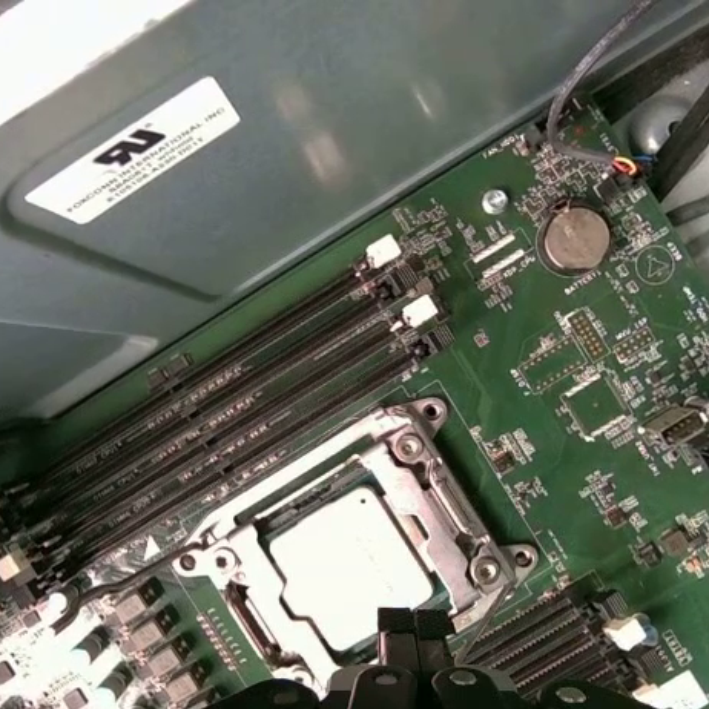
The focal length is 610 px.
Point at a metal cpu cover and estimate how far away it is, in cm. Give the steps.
Position in the image: (346, 533)
Endpoints: (242, 626), (462, 492)
Span in pixels = sqrt((462 - 242)**2 + (626 - 492)**2) = 258 px
Real span ~ 8.2 cm
Depth = focal length * real span / span in pixels = 610 * 8.2 / 258 = 19.4 cm
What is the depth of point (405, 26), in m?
0.097
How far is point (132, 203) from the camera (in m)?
0.099
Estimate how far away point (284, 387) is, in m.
0.194
